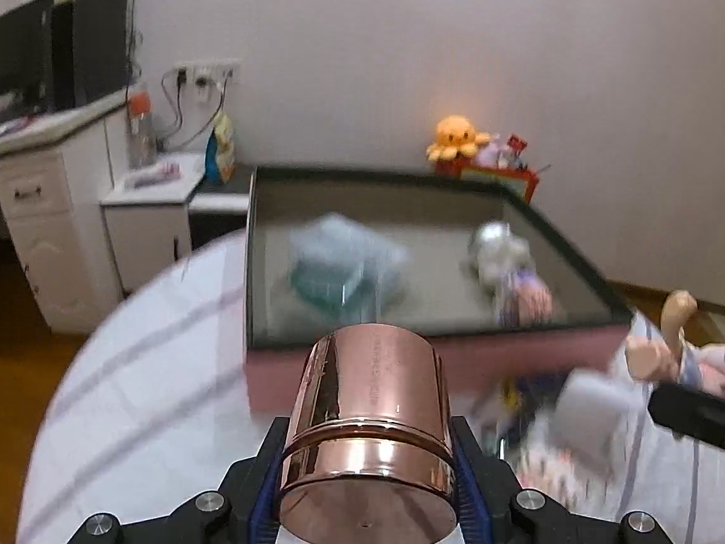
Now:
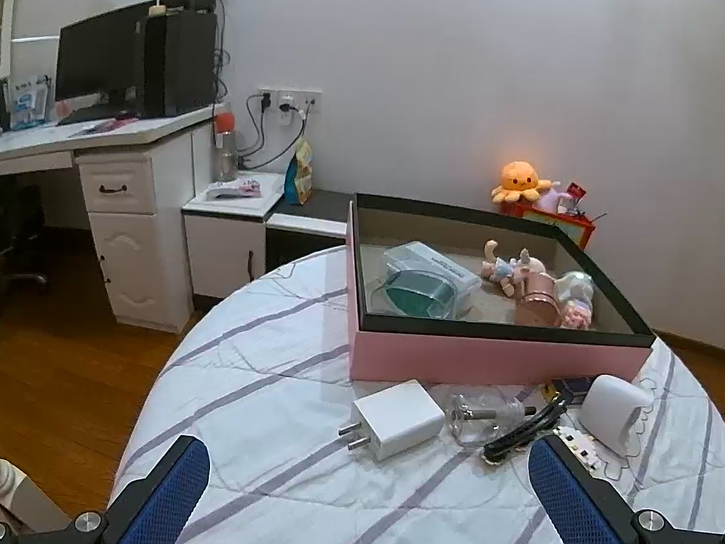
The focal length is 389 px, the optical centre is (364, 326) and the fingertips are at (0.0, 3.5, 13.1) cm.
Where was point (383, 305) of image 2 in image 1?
[290, 305]
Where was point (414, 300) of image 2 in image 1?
[327, 295]
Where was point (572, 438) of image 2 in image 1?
[543, 460]
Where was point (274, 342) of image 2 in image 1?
[161, 373]
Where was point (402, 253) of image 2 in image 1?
[314, 236]
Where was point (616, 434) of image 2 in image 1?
[597, 446]
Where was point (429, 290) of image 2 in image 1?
[343, 282]
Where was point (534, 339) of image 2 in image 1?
[481, 337]
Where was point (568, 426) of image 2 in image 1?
[540, 443]
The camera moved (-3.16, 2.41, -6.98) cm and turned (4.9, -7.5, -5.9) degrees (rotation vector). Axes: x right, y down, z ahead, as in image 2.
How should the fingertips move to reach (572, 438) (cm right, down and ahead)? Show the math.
In image 1: (543, 460)
Lens distortion: noticeable, but triangulation still works here
With the camera's turn undone = (543, 460) rotated by (-4.9, 7.5, 5.9) degrees = (599, 533)
Parallax in y = 533 − 438 = 95 px
Pixels from centre = 533 − 326 = 207 px
Depth = (focal length × move down − pixels from centre × move ahead) / parallax = (389 × 2.41 − 207 × (-6.98)) / 95 = (937.49 − (-1444.86)) / 95 = 2382.35 / 95 = 25.1 cm
Right of the camera ≈ 15.5 cm
Down from the camera ≈ 8.3 cm
From the fingertips = (right, down, depth) − fingertips = (15.5, 8.3, 25.1) − (0.0, 3.5, 13.1) = (15.5, 4.8, 12.0) cm
Between the fingers? no
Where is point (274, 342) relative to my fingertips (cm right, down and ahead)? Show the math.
In image 1: (161, 373)
Lens distortion: too large to triangulate
Depth ≈ 30.0 cm
Right of the camera ≈ -7.1 cm
Down from the camera ≈ 1.2 cm
From the fingertips = (right, down, depth) − fingertips = (-7.1, 1.2, 30.0) − (0.0, 3.5, 13.1) = (-7.1, -2.3, 16.9) cm
Between the fingers? no
